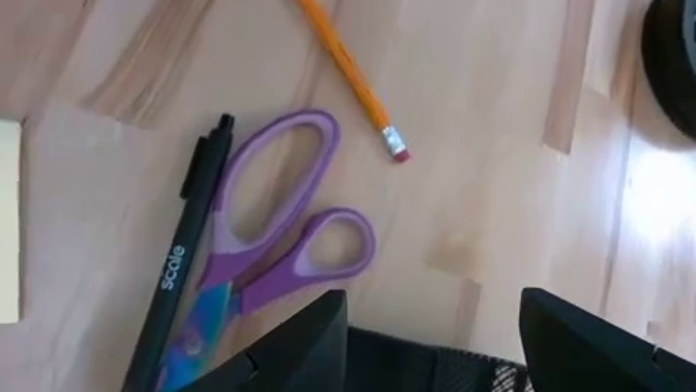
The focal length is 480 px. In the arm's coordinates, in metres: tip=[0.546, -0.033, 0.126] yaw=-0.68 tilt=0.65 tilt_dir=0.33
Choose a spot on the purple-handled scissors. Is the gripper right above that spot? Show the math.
Purple-handled scissors: pixel (273, 281)
Going straight down, the gripper lands at: (316, 319)
Offset right in the picture: about -0.022 m
Offset up in the picture: about 0.017 m
Picture right, in the arm's axes = (cos(yaw), sin(yaw)) = (cos(-0.68), sin(-0.68)) = (0.778, -0.629)
Picture up, in the arm's axes = (-sin(yaw), cos(yaw)) = (0.629, 0.778)
Move = offset right * picture right + offset up * picture up = -0.022 * (0.778, -0.629) + 0.017 * (0.629, 0.778) = (-0.006, 0.027) m
Target = tip + move = (0.546, -0.033) + (-0.006, 0.027) = (0.540, -0.006) m
Length of the move = sqrt((-0.006)^2 + 0.027^2) = 0.028 m
Lined up (within 0.02 m)? 0.028 >= 0.02, so no
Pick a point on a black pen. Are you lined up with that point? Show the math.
Black pen: pixel (179, 272)
Going straight down, the gripper lands at: (316, 319)
Offset right in the picture: about -0.061 m
Offset up in the picture: about 0.019 m
Picture right, in the arm's axes = (cos(yaw), sin(yaw)) = (cos(-0.68), sin(-0.68)) = (0.778, -0.629)
Picture up, in the arm's axes = (-sin(yaw), cos(yaw)) = (0.629, 0.778)
Move = offset right * picture right + offset up * picture up = -0.061 * (0.778, -0.629) + 0.019 * (0.629, 0.778) = (-0.036, 0.053) m
Target = tip + move = (0.546, -0.033) + (-0.036, 0.053) = (0.510, 0.020) m
Length of the move = sqrt((-0.036)^2 + 0.053^2) = 0.064 m
Lined up (within 0.02 m)? 0.064 >= 0.02, so no
